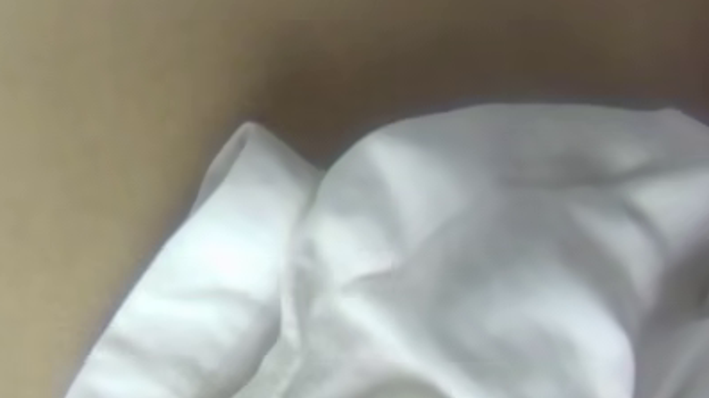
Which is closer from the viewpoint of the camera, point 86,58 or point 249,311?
point 249,311

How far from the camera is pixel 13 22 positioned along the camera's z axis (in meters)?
0.174

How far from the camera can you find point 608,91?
21.5 centimetres

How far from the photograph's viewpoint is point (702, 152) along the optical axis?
0.179 m

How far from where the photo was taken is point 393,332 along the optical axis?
0.451ft

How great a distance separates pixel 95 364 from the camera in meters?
0.132

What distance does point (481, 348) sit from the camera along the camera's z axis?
137mm

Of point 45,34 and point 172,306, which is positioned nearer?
point 172,306

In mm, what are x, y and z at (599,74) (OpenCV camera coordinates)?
(94, -48, 216)

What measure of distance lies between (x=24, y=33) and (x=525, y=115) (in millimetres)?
155

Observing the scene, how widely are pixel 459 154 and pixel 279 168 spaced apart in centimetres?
4.5

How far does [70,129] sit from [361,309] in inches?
3.97

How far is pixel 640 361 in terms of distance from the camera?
0.472 ft

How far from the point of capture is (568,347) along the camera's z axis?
0.454 ft

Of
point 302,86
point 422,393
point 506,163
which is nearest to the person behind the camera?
point 422,393

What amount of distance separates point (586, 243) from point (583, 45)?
0.102 m

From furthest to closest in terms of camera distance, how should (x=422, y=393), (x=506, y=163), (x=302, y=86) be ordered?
(x=302, y=86)
(x=506, y=163)
(x=422, y=393)

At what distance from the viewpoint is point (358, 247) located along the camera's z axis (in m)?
0.144

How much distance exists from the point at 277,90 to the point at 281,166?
0.045m

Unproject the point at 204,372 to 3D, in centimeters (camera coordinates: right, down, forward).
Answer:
(-3.4, 4.0, 13.6)

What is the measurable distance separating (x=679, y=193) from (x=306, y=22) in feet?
0.413

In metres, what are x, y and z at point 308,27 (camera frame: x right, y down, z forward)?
(-0.013, -0.055, 0.193)

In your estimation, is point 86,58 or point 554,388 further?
point 86,58
